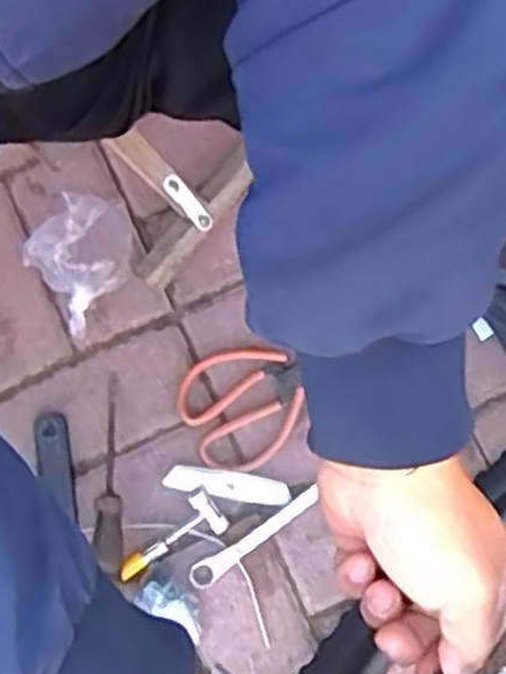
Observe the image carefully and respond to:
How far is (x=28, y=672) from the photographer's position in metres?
0.322

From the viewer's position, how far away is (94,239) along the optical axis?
2.661 ft

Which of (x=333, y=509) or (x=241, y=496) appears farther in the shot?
(x=241, y=496)

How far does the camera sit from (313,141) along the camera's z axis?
31.9cm

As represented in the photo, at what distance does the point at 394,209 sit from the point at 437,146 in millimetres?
27

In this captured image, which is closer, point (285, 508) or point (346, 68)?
point (346, 68)

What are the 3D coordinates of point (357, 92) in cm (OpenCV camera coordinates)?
(3.6, -8.5, 30.2)

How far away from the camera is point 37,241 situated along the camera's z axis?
0.758m

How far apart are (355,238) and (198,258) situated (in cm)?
51.8

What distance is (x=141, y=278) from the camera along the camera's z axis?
821 mm

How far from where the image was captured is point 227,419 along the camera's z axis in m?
0.803

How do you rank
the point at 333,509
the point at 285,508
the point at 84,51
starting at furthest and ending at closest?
the point at 285,508, the point at 333,509, the point at 84,51

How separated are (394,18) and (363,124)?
1.43 inches

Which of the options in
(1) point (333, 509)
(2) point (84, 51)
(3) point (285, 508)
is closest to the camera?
(2) point (84, 51)

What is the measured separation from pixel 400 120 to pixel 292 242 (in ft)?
0.214

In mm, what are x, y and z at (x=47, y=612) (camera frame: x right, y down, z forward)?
(-76, 102, 331)

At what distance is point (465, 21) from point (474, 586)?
9.06 inches

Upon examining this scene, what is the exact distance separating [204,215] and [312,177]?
497 millimetres

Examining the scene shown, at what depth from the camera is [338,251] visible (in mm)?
326

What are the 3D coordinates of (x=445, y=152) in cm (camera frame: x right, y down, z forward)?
(6.8, -6.5, 30.3)

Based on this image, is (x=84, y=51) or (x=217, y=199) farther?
(x=217, y=199)

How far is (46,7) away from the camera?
0.262 meters

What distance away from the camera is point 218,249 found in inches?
32.59
